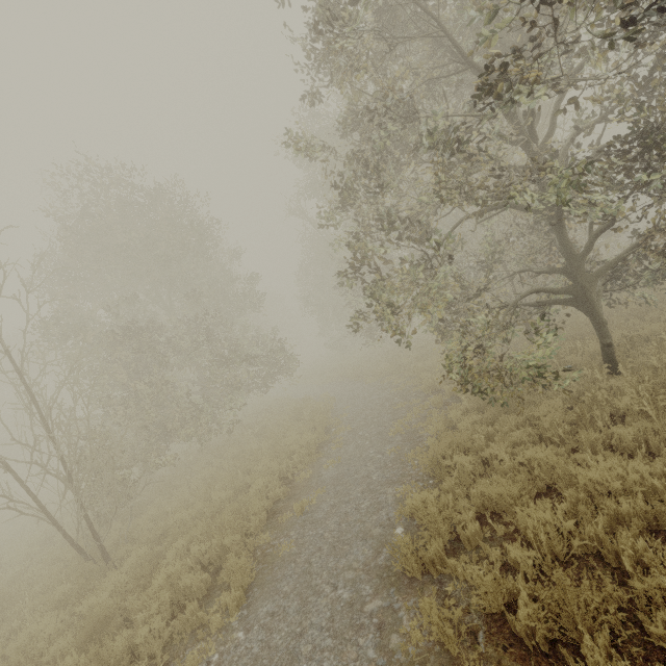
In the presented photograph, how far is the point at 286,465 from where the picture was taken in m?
10.6

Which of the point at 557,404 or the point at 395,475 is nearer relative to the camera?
the point at 557,404

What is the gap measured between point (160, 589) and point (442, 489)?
5.66m

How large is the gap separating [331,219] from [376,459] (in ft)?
21.5

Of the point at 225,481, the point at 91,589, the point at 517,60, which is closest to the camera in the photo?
the point at 517,60

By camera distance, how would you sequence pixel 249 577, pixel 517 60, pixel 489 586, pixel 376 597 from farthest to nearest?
pixel 249 577
pixel 376 597
pixel 489 586
pixel 517 60

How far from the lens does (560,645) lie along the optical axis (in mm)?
3029

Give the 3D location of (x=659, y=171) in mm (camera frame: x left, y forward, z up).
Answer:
(-5185, 5293, 2572)

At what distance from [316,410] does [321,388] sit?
818 centimetres

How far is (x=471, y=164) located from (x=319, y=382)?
20.3 metres

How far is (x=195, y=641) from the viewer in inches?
207

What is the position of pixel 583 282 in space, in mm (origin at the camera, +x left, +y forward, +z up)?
(-5775, 7684, 1165)

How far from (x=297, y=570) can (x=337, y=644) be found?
1.80 meters

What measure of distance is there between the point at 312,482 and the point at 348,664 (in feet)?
17.0

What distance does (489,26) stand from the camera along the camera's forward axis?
779cm

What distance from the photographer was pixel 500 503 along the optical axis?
17.1 feet

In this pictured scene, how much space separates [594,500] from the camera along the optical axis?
181 inches

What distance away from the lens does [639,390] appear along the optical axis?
5.57 m

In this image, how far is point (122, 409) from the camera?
12750 millimetres

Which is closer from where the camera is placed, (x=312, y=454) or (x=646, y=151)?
(x=646, y=151)

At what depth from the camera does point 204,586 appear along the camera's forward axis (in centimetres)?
624

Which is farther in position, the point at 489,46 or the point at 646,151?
the point at 646,151

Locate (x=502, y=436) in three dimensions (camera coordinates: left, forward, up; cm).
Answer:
(-353, 696, -216)
